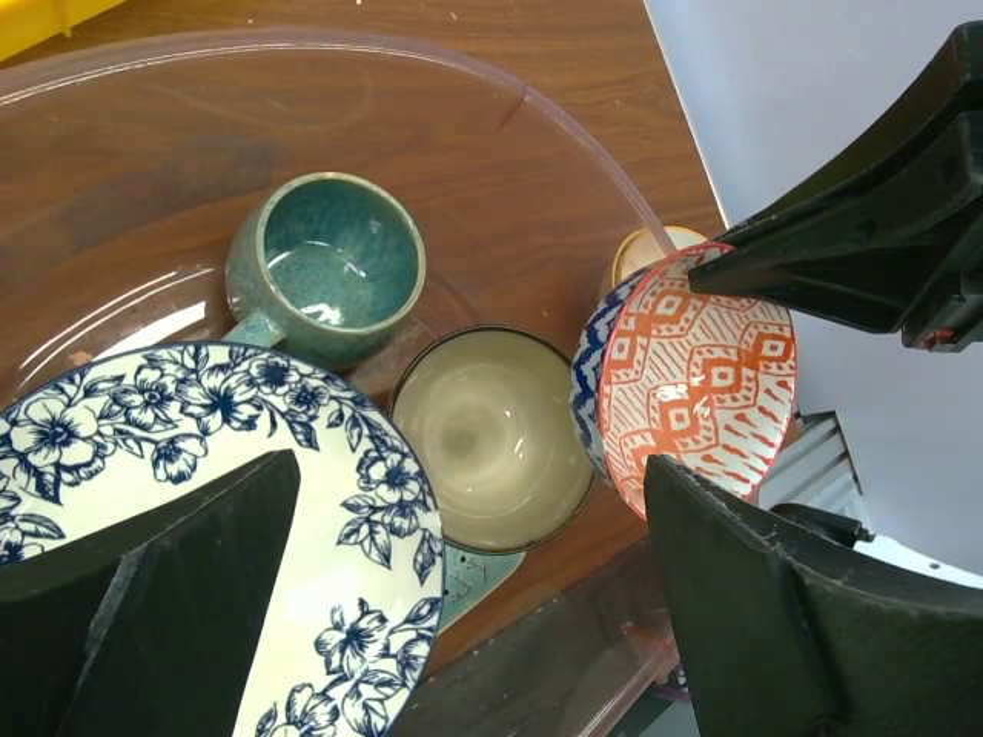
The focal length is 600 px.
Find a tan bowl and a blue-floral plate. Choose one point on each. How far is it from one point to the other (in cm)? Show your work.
Tan bowl: pixel (479, 407), depth ≈ 38.9 cm
Blue-floral plate: pixel (131, 430), depth ≈ 26.8 cm
Difference across the image ≈ 15.3 cm
Depth difference = 38.9 - 26.8 = 12.1 cm
Straight-line distance = sqrt(difference across the image^2 + depth difference^2) = sqrt(15.3^2 + 12.1^2) = 19.5 cm
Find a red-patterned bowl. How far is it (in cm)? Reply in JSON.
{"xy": [698, 376], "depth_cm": 28.6}
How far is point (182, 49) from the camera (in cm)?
22.7
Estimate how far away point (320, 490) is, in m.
0.299
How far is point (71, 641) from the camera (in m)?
0.071
